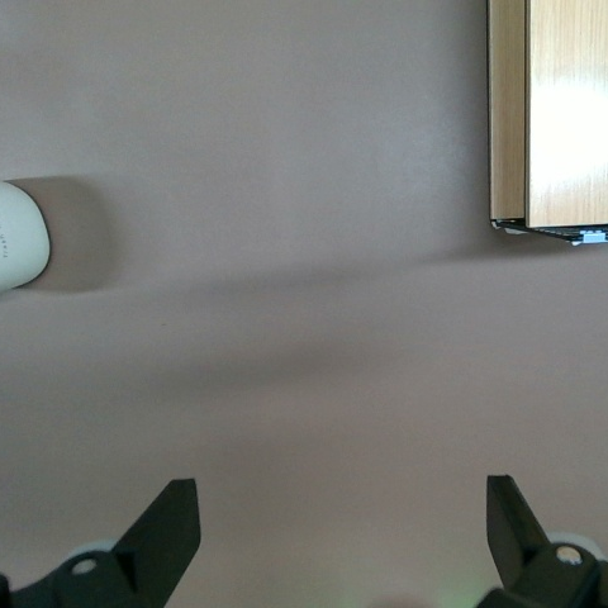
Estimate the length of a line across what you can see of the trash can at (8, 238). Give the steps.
True size ≈ 11.8 cm
Edges: (8, 183), (8, 289)
Size in the image = 289 − 183 = 106 px
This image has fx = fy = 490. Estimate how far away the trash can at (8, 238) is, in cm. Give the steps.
Distance from the camera = focal length × true size / size in the image = 490 × 11.8 / 106 = 54.5 cm
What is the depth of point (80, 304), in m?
0.598
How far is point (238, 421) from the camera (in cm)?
63.2
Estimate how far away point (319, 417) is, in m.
0.631
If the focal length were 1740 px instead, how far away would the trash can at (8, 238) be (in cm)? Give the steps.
Distance from the camera = focal length × true size / size in the image = 1740 × 11.8 / 106 = 193.7 cm
